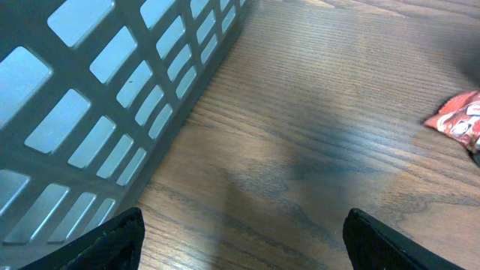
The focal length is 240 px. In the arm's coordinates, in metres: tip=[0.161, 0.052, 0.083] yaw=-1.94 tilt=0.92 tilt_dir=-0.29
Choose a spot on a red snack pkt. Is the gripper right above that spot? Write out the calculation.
Red snack pkt: at (455, 121)
Spot straight below the gripper: (251, 237)
Offset right in the picture ≈ 0.166 m
Offset up in the picture ≈ 0.087 m
Picture right, in the arm's axes = (cos(yaw), sin(yaw)) = (cos(-1.94), sin(-1.94)) = (-0.361, -0.933)
Picture up, in the arm's axes = (-sin(yaw), cos(yaw)) = (0.933, -0.361)
Move = offset right × picture right + offset up × picture up = 0.166 × (-0.361, -0.933) + 0.087 × (0.933, -0.361) = (0.021, -0.186) m
New position = tip + move = (0.161, 0.052) + (0.021, -0.186) = (0.182, -0.134) m
Distance to move = √(0.021² + (-0.186)²) = 0.187 m
Lined up (within 0.02 m)? 0.187 ≥ 0.02, so no
